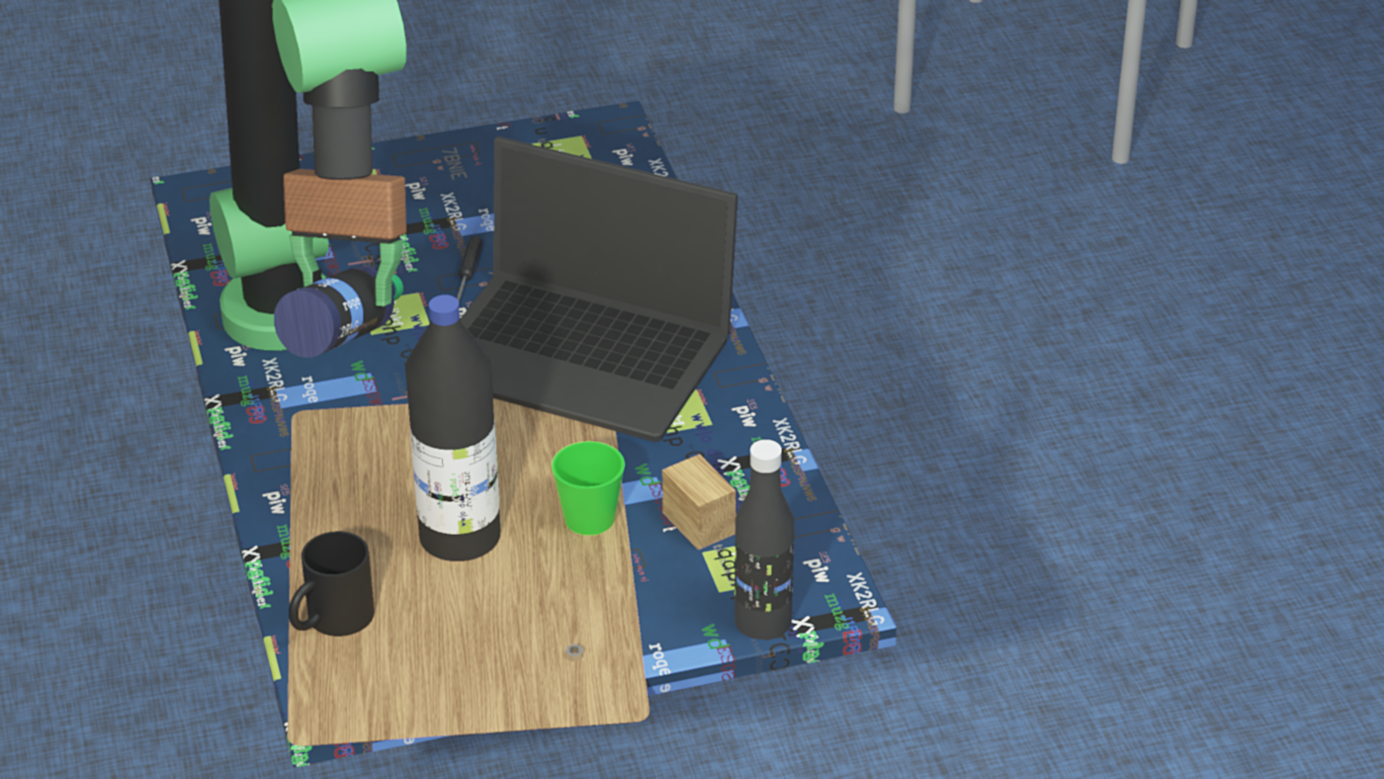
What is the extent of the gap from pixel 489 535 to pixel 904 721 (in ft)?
2.958

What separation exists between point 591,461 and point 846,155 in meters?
1.765

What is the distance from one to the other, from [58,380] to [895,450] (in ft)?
4.091

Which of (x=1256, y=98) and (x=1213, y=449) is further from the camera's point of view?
(x=1256, y=98)

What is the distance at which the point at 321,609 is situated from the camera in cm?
303.3

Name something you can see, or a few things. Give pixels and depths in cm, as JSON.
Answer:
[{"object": "bottle", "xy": [764, 550], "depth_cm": 297.0}, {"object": "block", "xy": [699, 501], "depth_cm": 312.2}]

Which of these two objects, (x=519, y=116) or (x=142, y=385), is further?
(x=519, y=116)

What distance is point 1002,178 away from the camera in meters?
4.798

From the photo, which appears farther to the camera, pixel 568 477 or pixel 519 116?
pixel 519 116

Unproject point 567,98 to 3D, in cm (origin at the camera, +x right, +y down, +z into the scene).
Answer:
(-20.9, -49.1, 498.4)

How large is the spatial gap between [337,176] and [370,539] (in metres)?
0.406

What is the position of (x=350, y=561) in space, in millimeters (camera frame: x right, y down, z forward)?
(-355, 178, 3074)

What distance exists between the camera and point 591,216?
134.56 inches

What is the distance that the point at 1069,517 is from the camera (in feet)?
13.625

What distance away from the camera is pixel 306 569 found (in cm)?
301.1

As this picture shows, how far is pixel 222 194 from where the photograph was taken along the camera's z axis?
3.349 metres

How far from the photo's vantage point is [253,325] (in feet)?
11.170

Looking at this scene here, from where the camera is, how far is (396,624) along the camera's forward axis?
3.067 m
